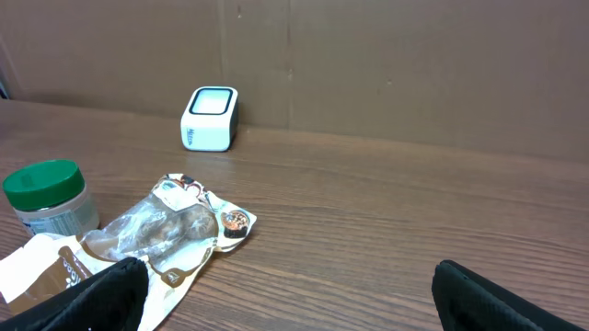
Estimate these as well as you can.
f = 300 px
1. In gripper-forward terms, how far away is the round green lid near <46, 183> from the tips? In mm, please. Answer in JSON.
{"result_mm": 192}
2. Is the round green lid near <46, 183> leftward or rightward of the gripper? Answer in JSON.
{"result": "left"}
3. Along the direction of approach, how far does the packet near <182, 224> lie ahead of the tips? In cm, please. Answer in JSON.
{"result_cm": 19.8}
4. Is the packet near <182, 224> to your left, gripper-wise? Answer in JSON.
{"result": true}
